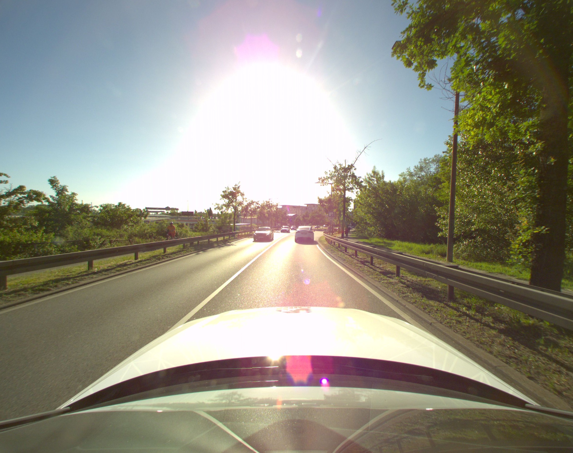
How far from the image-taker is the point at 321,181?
14.3 m

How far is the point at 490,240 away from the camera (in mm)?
10034

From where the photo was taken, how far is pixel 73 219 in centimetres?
1350

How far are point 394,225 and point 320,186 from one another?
11732 mm

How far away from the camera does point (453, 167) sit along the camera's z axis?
34.3ft

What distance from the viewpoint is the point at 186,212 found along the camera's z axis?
60.0 meters

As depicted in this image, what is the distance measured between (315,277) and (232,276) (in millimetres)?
2521

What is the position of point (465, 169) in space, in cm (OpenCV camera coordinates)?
(812, -255, 993)

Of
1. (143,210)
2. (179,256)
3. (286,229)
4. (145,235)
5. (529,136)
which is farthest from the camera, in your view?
(286,229)

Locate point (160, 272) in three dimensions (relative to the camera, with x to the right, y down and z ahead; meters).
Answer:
(-4.42, 1.57, 7.27)

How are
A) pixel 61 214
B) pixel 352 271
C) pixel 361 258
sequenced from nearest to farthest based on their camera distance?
pixel 352 271
pixel 361 258
pixel 61 214

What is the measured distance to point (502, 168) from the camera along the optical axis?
951 cm

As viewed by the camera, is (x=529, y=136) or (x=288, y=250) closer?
(x=529, y=136)

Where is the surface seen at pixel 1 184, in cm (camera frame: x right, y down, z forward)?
(-1342, -186, 994)

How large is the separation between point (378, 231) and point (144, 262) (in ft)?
71.5

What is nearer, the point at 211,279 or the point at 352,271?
the point at 211,279

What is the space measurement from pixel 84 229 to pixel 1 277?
12983mm

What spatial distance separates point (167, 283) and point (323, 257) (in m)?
7.10

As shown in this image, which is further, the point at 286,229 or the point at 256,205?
the point at 286,229

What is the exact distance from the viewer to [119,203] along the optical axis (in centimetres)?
1867

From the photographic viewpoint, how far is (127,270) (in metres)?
7.26

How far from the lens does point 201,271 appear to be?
7447 millimetres

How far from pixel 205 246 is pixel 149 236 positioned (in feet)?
18.0
